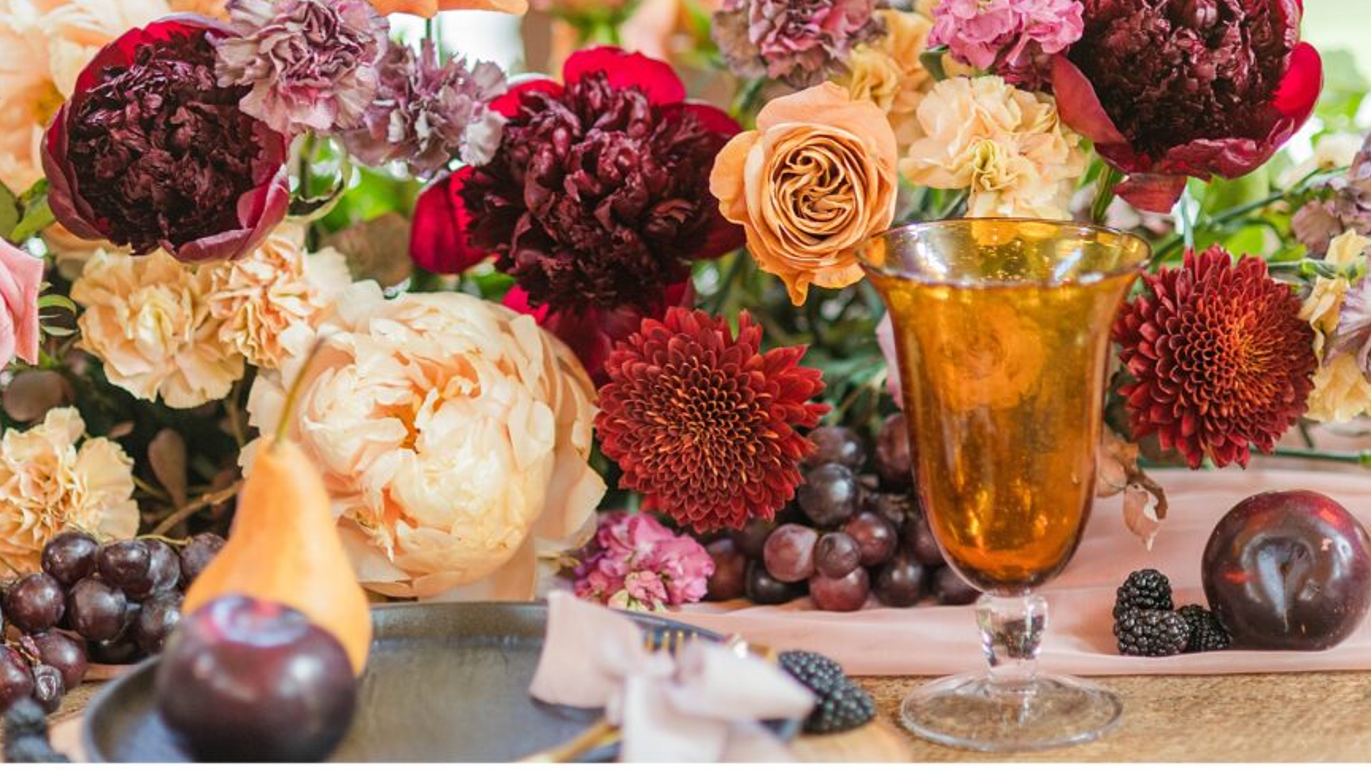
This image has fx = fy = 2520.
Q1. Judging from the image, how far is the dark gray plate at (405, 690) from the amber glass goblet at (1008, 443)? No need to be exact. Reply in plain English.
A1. Somewhere around 0.21 metres.

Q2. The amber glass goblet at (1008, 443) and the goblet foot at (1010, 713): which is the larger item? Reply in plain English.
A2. The amber glass goblet is bigger in reality.

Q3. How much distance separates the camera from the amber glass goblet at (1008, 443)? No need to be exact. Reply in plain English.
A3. The amber glass goblet at (1008, 443) sits about 0.82 metres away.

